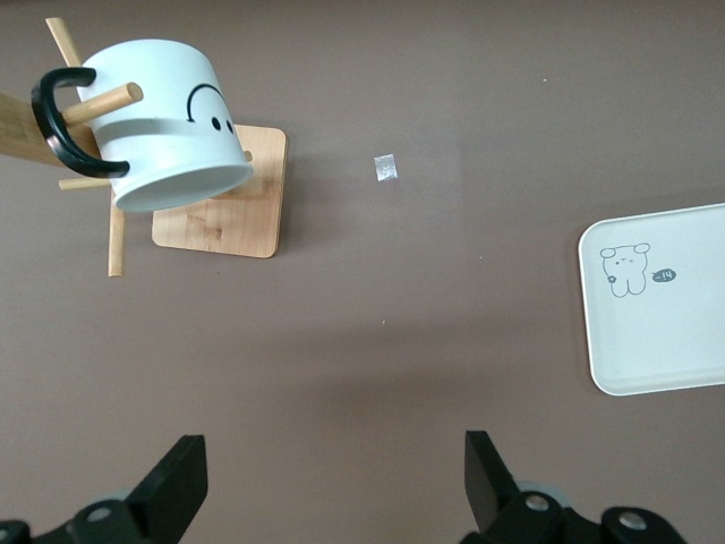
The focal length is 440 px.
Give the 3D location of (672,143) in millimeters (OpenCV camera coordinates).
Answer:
(365, -159, 519)

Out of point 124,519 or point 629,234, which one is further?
point 629,234

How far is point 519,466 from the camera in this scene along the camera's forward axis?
559 millimetres

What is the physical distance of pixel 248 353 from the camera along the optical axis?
0.567 m

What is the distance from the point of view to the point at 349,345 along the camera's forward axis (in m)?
0.559

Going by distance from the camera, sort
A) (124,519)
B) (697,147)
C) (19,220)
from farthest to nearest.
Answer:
(19,220) > (697,147) > (124,519)

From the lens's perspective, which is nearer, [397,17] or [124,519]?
[124,519]

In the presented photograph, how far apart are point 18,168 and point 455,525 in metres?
0.733

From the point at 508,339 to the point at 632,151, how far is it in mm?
270

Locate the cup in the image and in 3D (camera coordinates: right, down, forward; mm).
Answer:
[164,126], at (-117, -88, 254)

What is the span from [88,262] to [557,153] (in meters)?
0.608

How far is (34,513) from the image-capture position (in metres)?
0.599

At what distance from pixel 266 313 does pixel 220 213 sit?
0.450 feet

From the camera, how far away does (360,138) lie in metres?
0.537

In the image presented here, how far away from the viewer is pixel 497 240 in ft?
1.767

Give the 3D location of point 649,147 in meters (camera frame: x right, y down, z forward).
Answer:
(0.339, -0.154, 0.520)

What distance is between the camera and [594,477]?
1.823ft

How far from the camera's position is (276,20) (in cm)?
53.0
